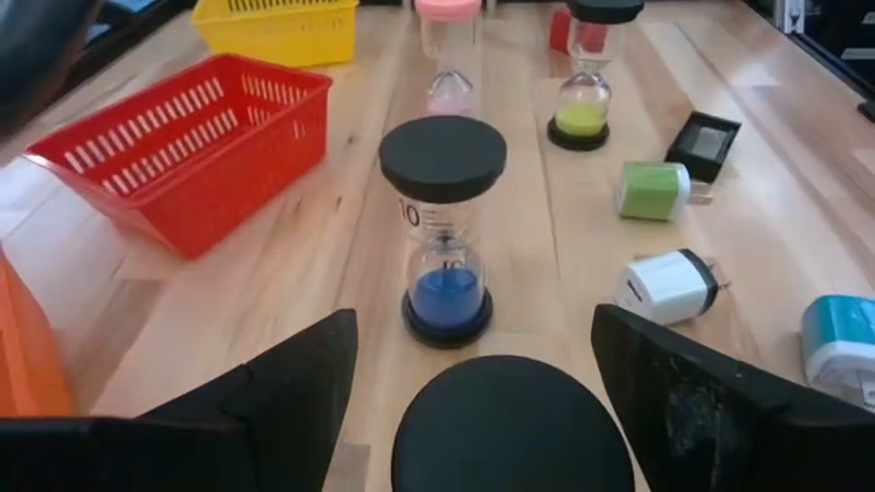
**As pictured, are the gripper fingers to the left or the right of the red basket @ (178, 159)? Answer in JSON.**
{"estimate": "right"}

**which way does the hourglass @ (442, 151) need to move to get to the red basket @ (178, 159)? left or right? Answer in JSON.**
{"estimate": "left"}

**Would the fingertips overshoot the hourglass if the gripper advanced 150 mm? Answer in JSON.**
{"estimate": true}

**The hourglass is where the red basket @ (178, 159) needs to go. Does it have to move closer to the camera or farther from the camera? Answer in JSON.**
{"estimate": "closer"}

